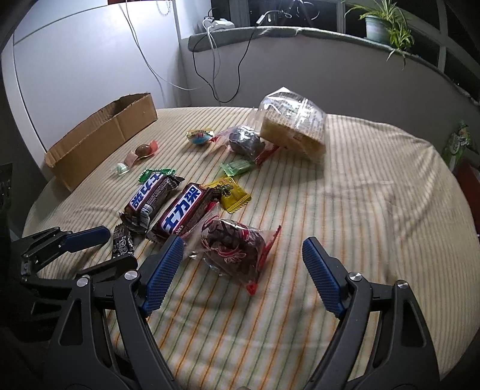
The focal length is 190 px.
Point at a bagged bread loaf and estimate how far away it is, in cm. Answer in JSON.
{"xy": [292, 122], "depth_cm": 19.7}
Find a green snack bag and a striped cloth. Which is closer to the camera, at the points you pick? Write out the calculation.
Green snack bag: pixel (239, 167), depth ≈ 21.2 cm
Striped cloth: pixel (384, 206), depth ≈ 15.1 cm
Depths: 15.1 < 21.2
Closer to the camera: striped cloth
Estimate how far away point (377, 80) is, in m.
0.41
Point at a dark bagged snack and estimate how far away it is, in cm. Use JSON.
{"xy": [150, 196], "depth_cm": 17.1}
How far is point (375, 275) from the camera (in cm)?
10.8
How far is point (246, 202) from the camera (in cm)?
18.2
